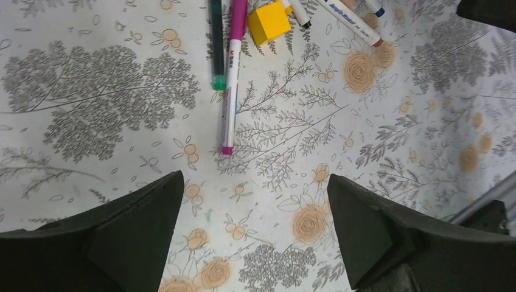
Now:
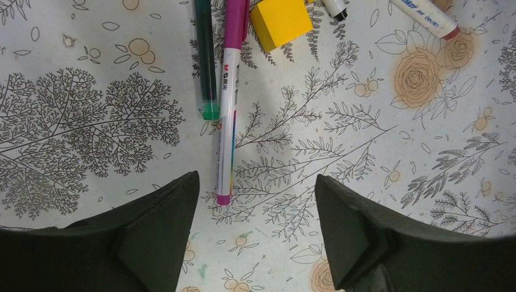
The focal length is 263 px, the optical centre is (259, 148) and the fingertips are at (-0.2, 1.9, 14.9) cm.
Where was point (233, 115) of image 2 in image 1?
[236, 87]
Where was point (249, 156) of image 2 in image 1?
[246, 120]
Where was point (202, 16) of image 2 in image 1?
[216, 16]
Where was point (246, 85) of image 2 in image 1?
[243, 68]
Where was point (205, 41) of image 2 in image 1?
[217, 33]
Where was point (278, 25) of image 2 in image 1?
[270, 24]
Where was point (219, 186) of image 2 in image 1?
[225, 141]
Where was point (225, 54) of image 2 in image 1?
[231, 43]
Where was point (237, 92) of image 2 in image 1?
[238, 71]
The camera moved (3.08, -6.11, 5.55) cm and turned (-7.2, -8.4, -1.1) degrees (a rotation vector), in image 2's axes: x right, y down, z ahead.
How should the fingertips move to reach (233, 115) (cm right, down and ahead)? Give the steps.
Same point in image 1: (236, 87)
Lens distortion: small
With the camera's turn undone = (236, 87) rotated by (7.2, 8.4, 1.1) degrees = (276, 51)
Disparity in y = 51 - 115 = -64 px
Pixels from centre = 51 - 148 = -97 px
Depth = (focal length × move down - pixels from centre × move ahead) / disparity = (263 × (-6.11) - (-97) × 5.55) / (-64) = (-1606.93 - (-538.35)) / (-64) = -1068.58 / (-64) = 16.7 cm
Right of the camera = (x - centre x) × depth / focal length = (233 - 259) × 16.7 / 263 = -1.7 cm
Down from the camera = (y - centre y) × depth / focal length = (115 - 148) × 16.7 / 263 = -2.1 cm
From the fingertips = (right, down, depth) - fingertips = (-1.7, -2.1, 16.7) - (-0.2, 1.9, 14.9) = (-1.5, -4.0, 1.8) cm
Between the fingers? no
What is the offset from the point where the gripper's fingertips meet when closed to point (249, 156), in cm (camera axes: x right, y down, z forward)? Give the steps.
Same point in image 1: (246, 120)
Lens distortion: small
With the camera's turn undone = (246, 120) rotated by (7.2, 8.4, 1.1) degrees = (286, 86)
Disparity in y = 86 - 156 = -70 px
Pixels from centre = 86 - 148 = -62 px
Depth = (focal length × move down - pixels from centre × move ahead) / disparity = (263 × (-6.11) - (-62) × 5.55) / (-70) = (-1606.93 - (-344.1)) / (-70) = -1262.83 / (-70) = 18.0 cm
Right of the camera = (x - centre x) × depth / focal length = (249 - 259) × 18.0 / 263 = -0.7 cm
Down from the camera = (y - centre y) × depth / focal length = (156 - 148) × 18.0 / 263 = 0.5 cm
From the fingertips = (right, down, depth) - fingertips = (-0.7, 0.5, 18.0) - (-0.2, 1.9, 14.9) = (-0.5, -1.4, 3.1) cm
Between the fingers? no
